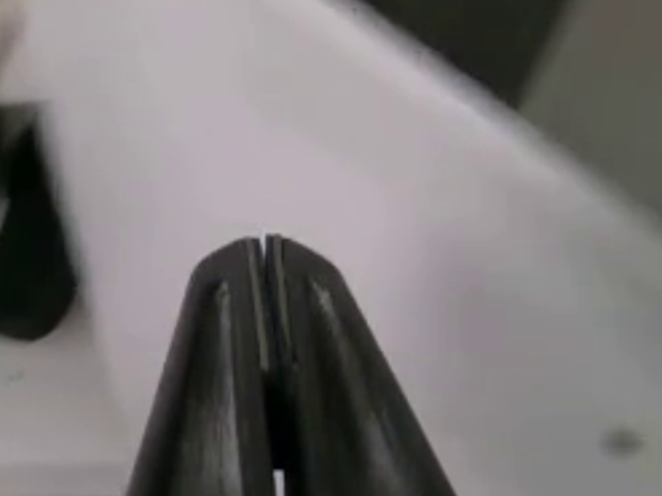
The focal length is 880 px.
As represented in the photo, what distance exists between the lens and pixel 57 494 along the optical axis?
37.77 inches

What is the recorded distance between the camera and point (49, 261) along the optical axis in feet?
2.233

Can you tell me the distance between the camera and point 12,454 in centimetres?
84.7

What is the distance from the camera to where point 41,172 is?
685 millimetres
